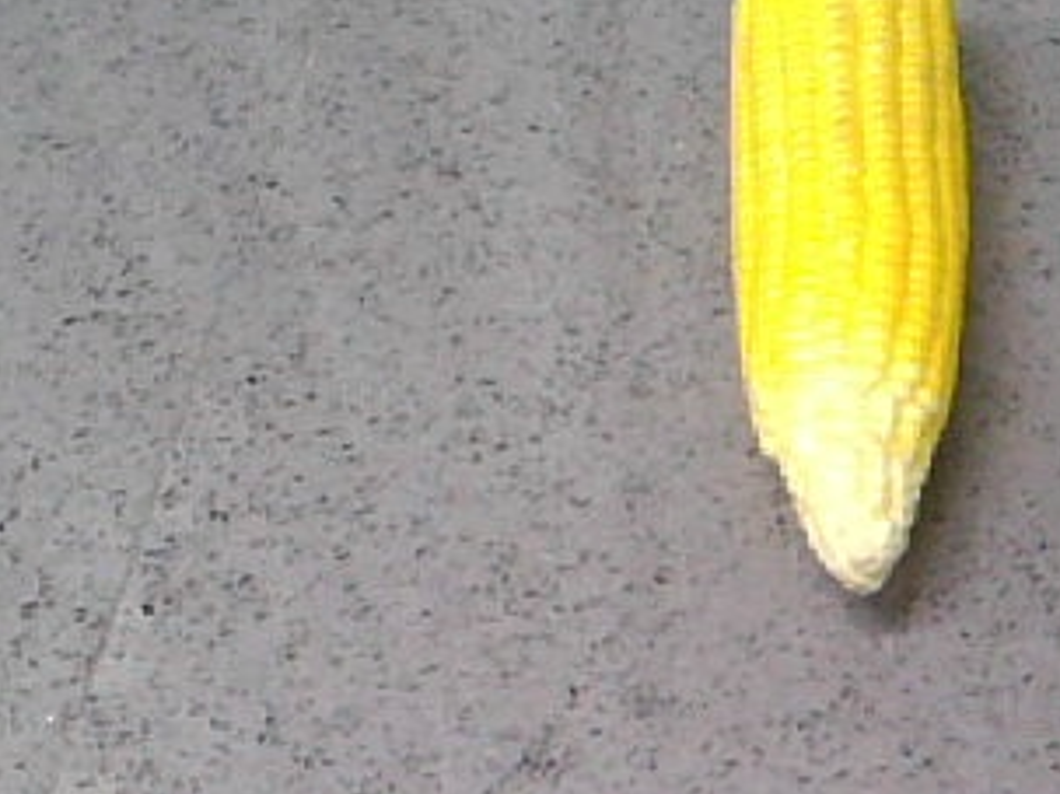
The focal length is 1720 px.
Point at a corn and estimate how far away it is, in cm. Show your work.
Location: (848, 162)
Opposite edges: (732, 230), (967, 230)
Apparent size = 967 - 732 = 235 px
Physical size ≈ 4.5 cm
Distance = focal length × physical size / apparent size = 1720 × 4.5 / 235 = 32.9 cm
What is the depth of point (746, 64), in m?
0.360
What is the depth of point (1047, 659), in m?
0.315
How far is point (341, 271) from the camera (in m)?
0.380
